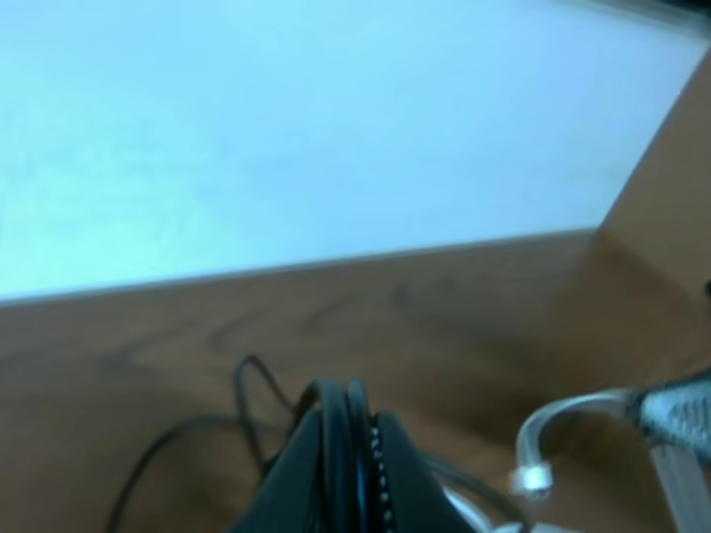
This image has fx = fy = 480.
which is nearer, the spot at pixel 351,436 or the spot at pixel 209,338
A. the spot at pixel 209,338 B. the spot at pixel 351,436
B.
which is nearer, the spot at pixel 237,185 or the spot at pixel 584,116
A. the spot at pixel 237,185 B. the spot at pixel 584,116
A.
which is nearer, the spot at pixel 674,199 or the spot at pixel 279,64
A. the spot at pixel 674,199 B. the spot at pixel 279,64
B.
Where along the depth axis is the spot at pixel 205,323, counting from the camera?
A. 97.1 cm B. 50.3 cm C. 26.1 cm D. 187.5 cm
B.
